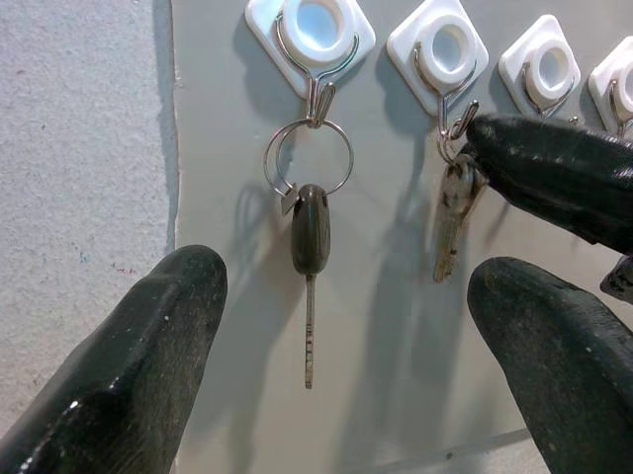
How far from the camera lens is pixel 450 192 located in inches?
6.67

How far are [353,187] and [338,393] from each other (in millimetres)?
94

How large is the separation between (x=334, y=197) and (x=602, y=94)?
0.517ft

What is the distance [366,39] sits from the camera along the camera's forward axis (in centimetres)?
15.7

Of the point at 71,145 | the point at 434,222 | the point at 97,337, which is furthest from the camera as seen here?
the point at 434,222

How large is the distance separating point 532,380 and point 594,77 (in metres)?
0.196

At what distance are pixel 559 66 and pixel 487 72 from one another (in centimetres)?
3.9

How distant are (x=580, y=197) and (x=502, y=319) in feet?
0.244

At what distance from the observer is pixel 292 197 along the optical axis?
153mm

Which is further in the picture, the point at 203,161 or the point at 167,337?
the point at 203,161

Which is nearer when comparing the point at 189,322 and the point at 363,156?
the point at 189,322

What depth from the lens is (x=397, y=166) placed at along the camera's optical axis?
174mm

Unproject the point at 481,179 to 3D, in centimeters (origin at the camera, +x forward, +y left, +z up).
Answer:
(15.9, -6.4, 2.3)

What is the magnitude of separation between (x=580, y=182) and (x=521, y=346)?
8.0 cm

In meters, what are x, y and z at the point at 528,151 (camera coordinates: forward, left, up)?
(0.140, -0.073, 0.030)

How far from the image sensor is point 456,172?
0.164m

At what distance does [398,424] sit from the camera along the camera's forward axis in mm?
199

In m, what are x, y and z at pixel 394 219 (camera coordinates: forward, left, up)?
(0.178, -0.033, 0.007)

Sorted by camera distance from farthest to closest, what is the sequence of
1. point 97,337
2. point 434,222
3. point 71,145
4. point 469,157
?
point 434,222 → point 469,157 → point 71,145 → point 97,337

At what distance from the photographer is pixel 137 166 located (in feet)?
0.474

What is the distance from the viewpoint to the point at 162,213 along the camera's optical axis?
0.489ft

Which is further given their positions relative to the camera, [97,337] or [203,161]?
[203,161]

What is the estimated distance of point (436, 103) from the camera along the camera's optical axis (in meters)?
0.174
